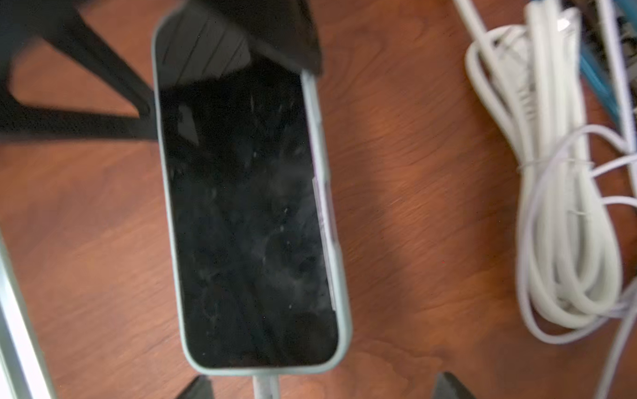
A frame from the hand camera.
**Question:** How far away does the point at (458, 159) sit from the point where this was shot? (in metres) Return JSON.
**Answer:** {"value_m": 0.199}

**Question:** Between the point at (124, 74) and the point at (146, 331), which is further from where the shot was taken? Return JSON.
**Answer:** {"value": "point at (146, 331)"}

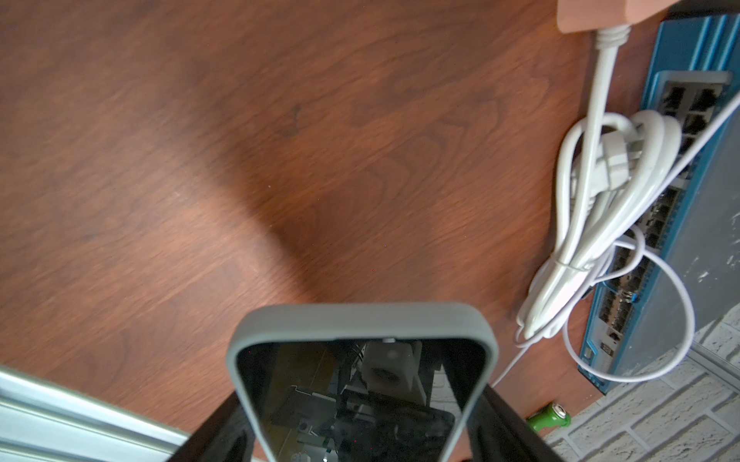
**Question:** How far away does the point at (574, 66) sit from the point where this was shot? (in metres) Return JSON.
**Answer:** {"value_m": 0.145}

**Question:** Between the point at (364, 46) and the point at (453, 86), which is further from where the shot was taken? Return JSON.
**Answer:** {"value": "point at (453, 86)"}

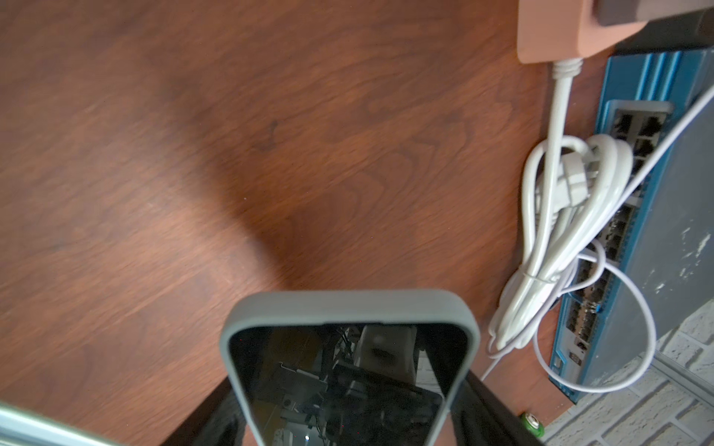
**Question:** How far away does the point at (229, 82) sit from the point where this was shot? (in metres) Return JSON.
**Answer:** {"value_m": 0.097}

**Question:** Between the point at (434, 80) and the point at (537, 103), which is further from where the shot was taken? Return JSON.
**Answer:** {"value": "point at (537, 103)"}

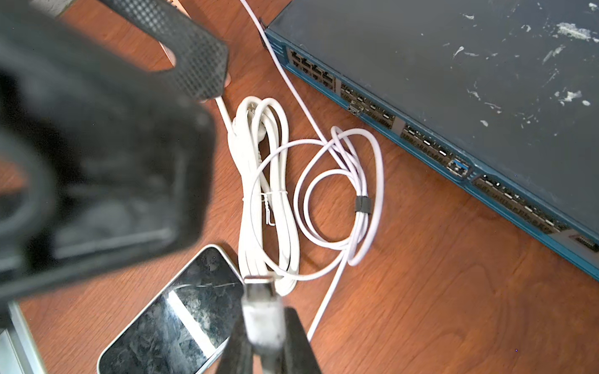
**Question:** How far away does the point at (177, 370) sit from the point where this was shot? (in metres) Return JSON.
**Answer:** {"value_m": 0.243}

